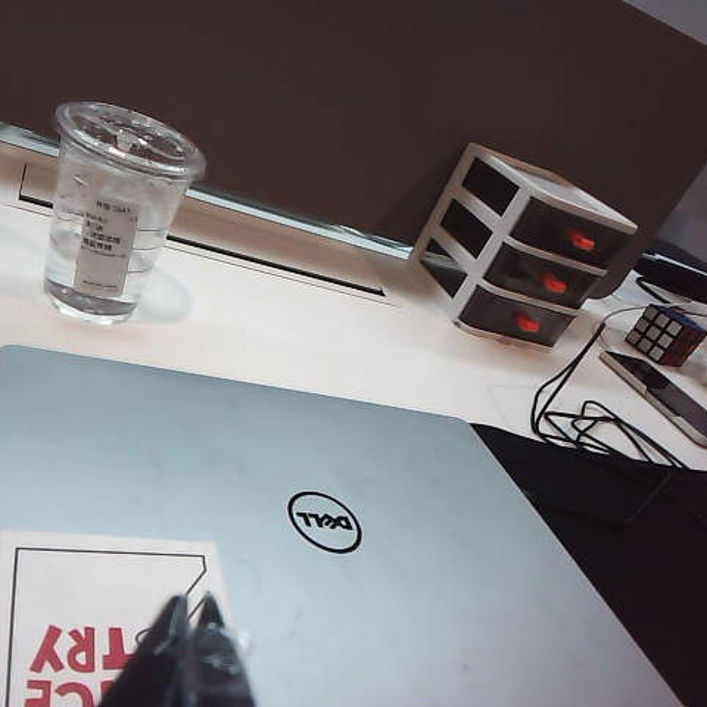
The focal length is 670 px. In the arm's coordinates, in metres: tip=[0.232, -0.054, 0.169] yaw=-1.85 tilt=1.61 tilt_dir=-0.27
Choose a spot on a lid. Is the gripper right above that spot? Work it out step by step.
Lid: at (122, 136)
Going straight down, the gripper lands: below the picture
Error right in the picture ≈ -0.075 m
Error up in the picture ≈ 0.351 m
Picture right, in the arm's axes = (cos(yaw), sin(yaw)) = (cos(-1.85), sin(-1.85)) = (-0.276, -0.961)
Picture up, in the arm's axes = (-sin(yaw), cos(yaw)) = (0.961, -0.276)
Move = error right · picture right + error up · picture up = -0.075 · (-0.276, -0.961) + 0.351 · (0.961, -0.276) = (0.358, -0.025) m
Target = tip + move = (0.232, -0.054) + (0.358, -0.025) = (0.590, -0.079) m
Length of the move = √(0.358² + (-0.025)²) = 0.359 m
Lined up (within 0.02 m)? 0.359 ≥ 0.02, so no
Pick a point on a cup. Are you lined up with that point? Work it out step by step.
Cup: at (125, 173)
Going straight down, the gripper lands: below the picture
Error right in the picture ≈ -0.064 m
Error up in the picture ≈ 0.325 m
Picture right, in the arm's axes = (cos(yaw), sin(yaw)) = (cos(-1.85), sin(-1.85)) = (-0.276, -0.961)
Picture up, in the arm's axes = (-sin(yaw), cos(yaw)) = (0.961, -0.276)
Move = error right · picture right + error up · picture up = -0.064 · (-0.276, -0.961) + 0.325 · (0.961, -0.276) = (0.330, -0.028) m
Target = tip + move = (0.232, -0.054) + (0.330, -0.028) = (0.562, -0.082) m
Length of the move = √(0.330² + (-0.028)²) = 0.331 m
Lined up (within 0.02 m)? 0.331 ≥ 0.02, so no
